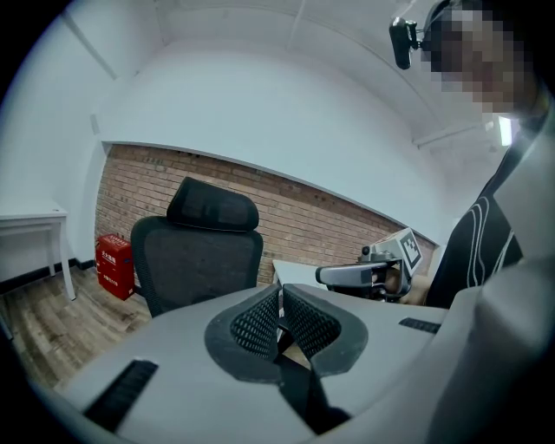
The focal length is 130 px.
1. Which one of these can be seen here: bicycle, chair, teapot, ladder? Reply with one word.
Chair
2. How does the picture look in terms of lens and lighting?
It is a wide fisheye view with dark corners, a slightly soft image and fairly even indoor light.
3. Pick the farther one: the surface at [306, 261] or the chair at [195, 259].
The surface at [306, 261] is the farther one.
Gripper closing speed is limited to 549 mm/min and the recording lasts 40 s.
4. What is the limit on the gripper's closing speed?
549 mm/min
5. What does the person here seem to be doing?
Someone wearing a head-mounted device seems to be handling a hand-held gripper, perhaps to record a demonstration.
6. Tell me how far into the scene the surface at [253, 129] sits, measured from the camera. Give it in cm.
Roughly 86.5 centimeters from the viewpoint.
